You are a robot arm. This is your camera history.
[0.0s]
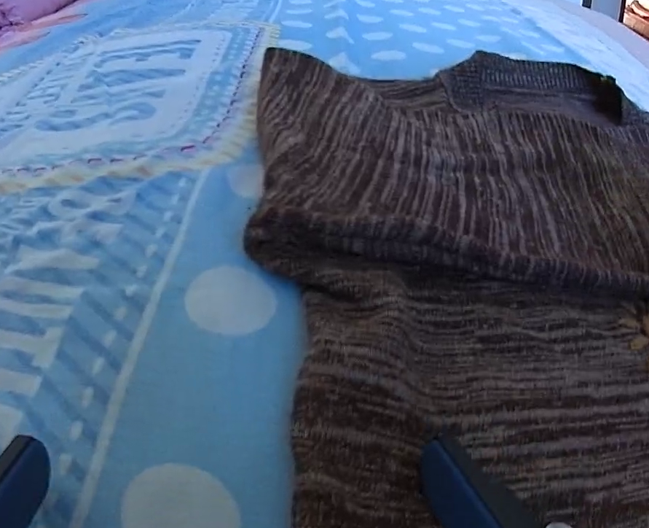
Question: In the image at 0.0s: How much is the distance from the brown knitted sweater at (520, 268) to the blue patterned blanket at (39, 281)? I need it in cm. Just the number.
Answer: 18.1

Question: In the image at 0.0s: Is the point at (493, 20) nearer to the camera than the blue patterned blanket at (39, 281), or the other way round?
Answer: blue patterned blanket at (39, 281)

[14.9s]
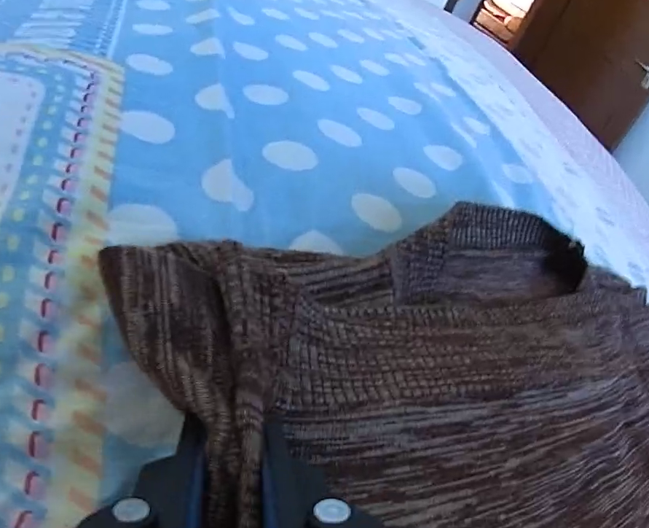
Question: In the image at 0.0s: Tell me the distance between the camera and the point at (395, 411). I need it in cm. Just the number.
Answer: 11.3

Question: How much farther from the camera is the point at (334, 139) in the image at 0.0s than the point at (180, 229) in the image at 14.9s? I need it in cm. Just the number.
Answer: 3.0

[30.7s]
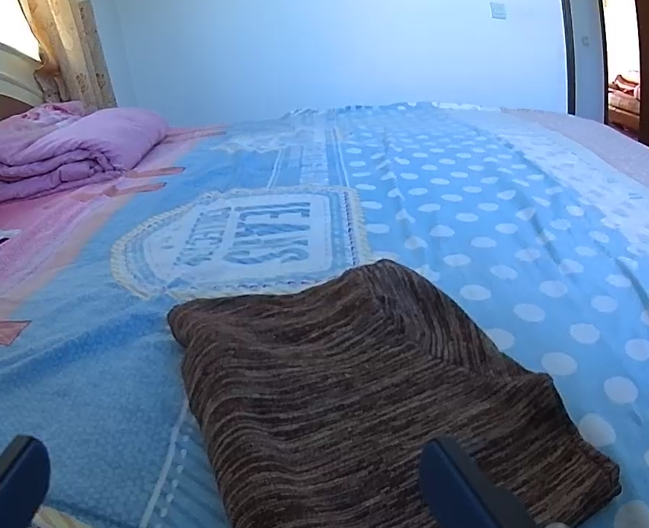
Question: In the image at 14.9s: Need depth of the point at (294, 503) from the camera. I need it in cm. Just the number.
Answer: 7.7

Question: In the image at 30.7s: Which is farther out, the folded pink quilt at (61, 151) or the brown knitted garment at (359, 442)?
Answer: folded pink quilt

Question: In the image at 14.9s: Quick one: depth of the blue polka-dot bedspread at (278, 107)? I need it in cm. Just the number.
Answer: 27.7

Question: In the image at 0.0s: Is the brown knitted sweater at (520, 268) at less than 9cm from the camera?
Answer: no

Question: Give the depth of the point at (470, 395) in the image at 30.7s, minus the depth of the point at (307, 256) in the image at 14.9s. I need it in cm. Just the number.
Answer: 5.6

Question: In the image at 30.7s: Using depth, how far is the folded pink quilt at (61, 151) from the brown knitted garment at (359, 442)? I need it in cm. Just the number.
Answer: 95.8

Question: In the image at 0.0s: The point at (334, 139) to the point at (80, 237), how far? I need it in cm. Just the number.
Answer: 12.2

